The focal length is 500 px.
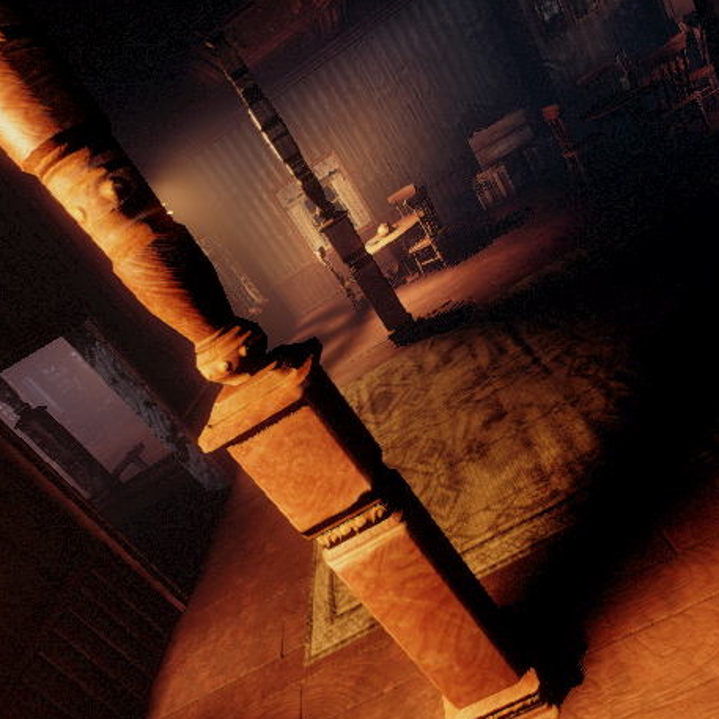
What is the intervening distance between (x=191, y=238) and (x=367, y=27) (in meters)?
9.65

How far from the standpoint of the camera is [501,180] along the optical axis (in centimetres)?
888

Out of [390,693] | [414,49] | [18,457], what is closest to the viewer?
[390,693]

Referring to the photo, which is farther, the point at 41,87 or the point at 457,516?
the point at 457,516

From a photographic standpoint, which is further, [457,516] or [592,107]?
[592,107]

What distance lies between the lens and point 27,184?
536 cm

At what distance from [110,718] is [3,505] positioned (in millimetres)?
1457

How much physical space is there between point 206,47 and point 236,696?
21.0 feet

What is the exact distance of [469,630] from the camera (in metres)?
1.72

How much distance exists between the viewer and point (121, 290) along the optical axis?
5836 mm

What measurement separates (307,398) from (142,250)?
1.85ft

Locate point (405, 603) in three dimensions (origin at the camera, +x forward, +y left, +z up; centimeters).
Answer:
(167, -16, -82)

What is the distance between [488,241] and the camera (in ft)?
24.9

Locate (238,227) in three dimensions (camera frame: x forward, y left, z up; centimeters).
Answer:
(1056, 245, 273)

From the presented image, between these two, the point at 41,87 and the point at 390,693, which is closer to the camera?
the point at 41,87

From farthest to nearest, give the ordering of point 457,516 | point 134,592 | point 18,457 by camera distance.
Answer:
point 134,592, point 18,457, point 457,516

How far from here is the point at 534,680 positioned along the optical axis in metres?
1.81

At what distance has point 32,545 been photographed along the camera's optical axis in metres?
3.33

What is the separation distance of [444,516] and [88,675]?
2.36 metres

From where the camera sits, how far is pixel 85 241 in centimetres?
573

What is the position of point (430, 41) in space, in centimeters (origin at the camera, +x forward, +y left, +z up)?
(930, -135, 590)

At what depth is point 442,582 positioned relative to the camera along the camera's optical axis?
1642 mm

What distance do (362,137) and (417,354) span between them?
6.23 metres
